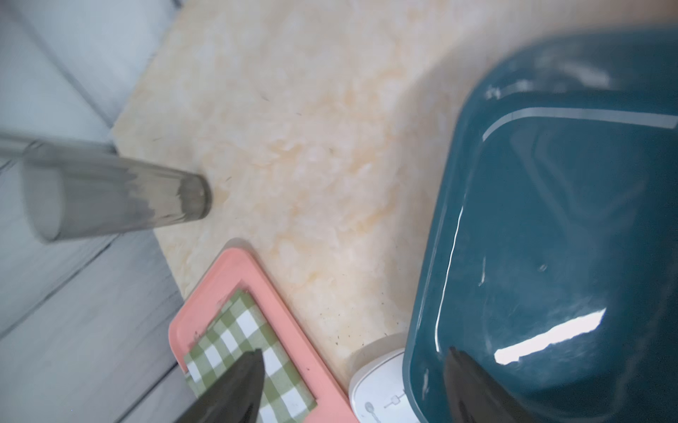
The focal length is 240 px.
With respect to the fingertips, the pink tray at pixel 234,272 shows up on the left side of the frame.
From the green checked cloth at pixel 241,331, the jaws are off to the right as seen in the photo.
